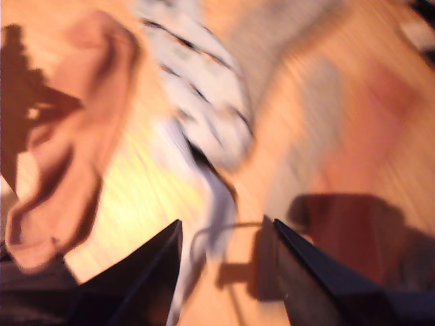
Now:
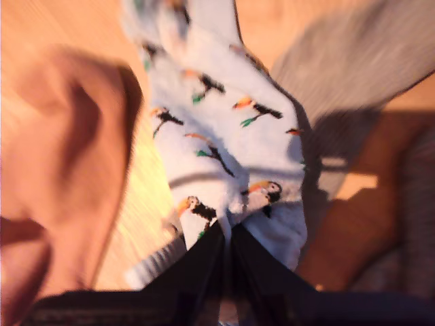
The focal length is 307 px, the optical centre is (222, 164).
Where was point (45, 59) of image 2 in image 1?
[90, 17]
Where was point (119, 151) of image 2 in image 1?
[127, 83]
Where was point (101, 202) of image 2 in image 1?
[114, 116]
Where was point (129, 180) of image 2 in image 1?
[132, 104]
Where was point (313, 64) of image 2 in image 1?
[246, 30]
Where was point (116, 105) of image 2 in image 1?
[128, 51]
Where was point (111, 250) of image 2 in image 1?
[119, 151]
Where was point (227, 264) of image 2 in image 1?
on the gripper
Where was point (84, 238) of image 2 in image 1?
[100, 143]
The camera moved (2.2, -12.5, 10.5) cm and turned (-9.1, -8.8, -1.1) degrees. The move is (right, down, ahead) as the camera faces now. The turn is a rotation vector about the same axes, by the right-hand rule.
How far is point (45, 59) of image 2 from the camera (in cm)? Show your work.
In image 1: (90, 17)
Lens distortion: small
Without the rotation = (90, 17) rotated by (9.1, 8.8, 1.1) degrees = (137, -40)
Disparity in y = -40 - 59 = -99 px
Pixels from centre = -40 - 164 = -204 px
Depth = (focal length * move down - pixels from centre * move ahead) / disparity = (307 * (-12.5) - (-204) * 10.5) / (-99) = (-3837.5 - (-2142)) / (-99) = -1695.5 / (-99) = 17.1 cm
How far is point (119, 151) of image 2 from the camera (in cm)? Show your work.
In image 1: (127, 83)
Lens distortion: small
Without the rotation = (127, 83) rotated by (9.1, 8.8, 1.1) degrees = (175, 31)
Disparity in y = 31 - 151 = -120 px
Pixels from centre = 31 - 164 = -133 px
Depth = (focal length * move down - pixels from centre * move ahead) / disparity = (307 * (-12.5) - (-133) * 10.5) / (-120) = (-3837.5 - (-1396.5)) / (-120) = -2441 / (-120) = 20.3 cm
